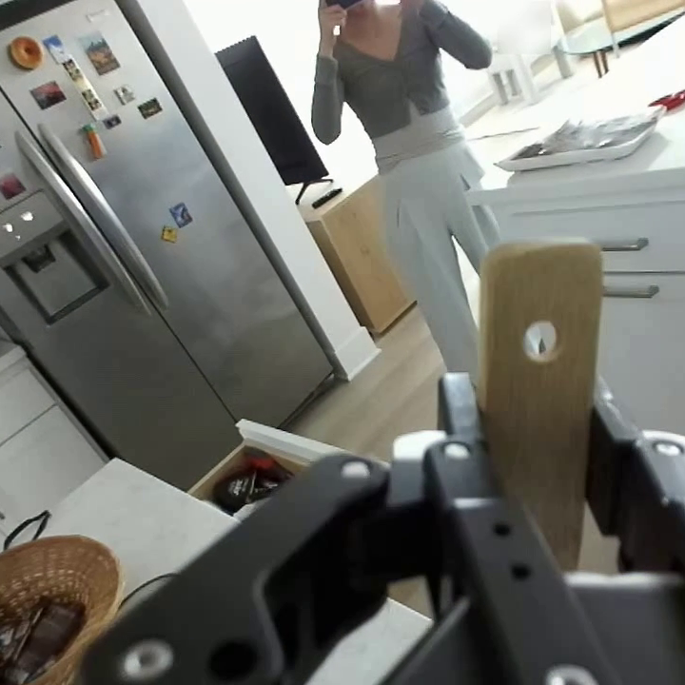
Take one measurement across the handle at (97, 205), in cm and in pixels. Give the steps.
Actual span ≈ 68.2 cm
Endpoints: (43, 124), (166, 307)
Apparent span = √((166 - 43)² + (307 - 124)²) = 220 px
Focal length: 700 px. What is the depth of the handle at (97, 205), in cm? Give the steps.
Depth = focal length × actual span / apparent span = 700 × 68.2 / 220 = 217.0 cm
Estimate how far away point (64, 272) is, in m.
2.266
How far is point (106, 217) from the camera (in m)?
2.271
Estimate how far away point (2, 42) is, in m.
2.060
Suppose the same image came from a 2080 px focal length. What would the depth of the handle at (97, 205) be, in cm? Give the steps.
Depth = focal length × actual span / apparent span = 2080 × 68.2 / 220 = 644.8 cm
